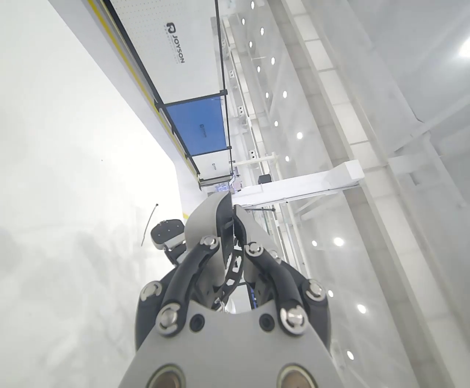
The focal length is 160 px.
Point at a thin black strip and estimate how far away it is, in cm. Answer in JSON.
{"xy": [221, 93], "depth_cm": 175.3}
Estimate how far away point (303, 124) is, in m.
3.629
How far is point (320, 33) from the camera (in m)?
3.241
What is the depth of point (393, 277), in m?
2.453
